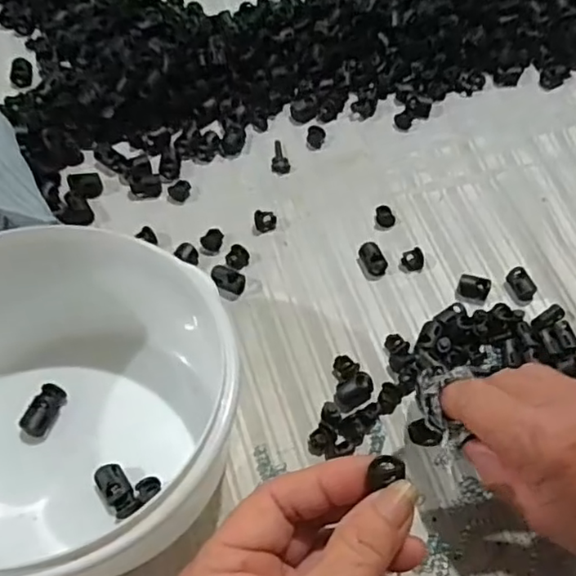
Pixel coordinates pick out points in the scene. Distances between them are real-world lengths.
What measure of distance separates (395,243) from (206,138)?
15.2 cm

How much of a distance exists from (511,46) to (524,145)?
98 millimetres

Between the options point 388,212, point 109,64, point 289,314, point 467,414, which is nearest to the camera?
point 467,414

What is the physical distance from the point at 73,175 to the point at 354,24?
0.763 feet

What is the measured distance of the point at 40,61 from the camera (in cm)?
49.7

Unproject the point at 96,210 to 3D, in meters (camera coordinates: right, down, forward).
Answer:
(-0.118, -0.044, 0.408)

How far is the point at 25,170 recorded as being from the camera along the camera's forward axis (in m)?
0.390

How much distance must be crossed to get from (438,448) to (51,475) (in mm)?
197

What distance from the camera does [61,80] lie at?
1.541ft

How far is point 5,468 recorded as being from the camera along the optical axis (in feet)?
0.970

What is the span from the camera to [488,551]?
0.872 ft

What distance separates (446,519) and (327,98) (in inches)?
12.48

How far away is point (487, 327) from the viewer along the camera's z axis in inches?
13.25

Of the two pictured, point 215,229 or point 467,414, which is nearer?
point 467,414

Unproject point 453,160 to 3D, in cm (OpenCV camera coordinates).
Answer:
(11.9, -8.7, 43.3)

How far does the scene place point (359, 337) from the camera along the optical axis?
34.5 cm

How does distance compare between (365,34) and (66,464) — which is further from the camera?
(365,34)

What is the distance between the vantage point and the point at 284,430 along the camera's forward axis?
309mm

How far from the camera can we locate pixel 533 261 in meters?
0.375

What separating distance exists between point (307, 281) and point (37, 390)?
161 millimetres

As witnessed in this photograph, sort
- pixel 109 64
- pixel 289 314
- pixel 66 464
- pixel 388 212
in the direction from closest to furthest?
pixel 66 464 < pixel 289 314 < pixel 388 212 < pixel 109 64

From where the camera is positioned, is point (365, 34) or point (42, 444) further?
point (365, 34)

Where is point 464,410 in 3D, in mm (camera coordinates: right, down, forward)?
(78, 54, 249)
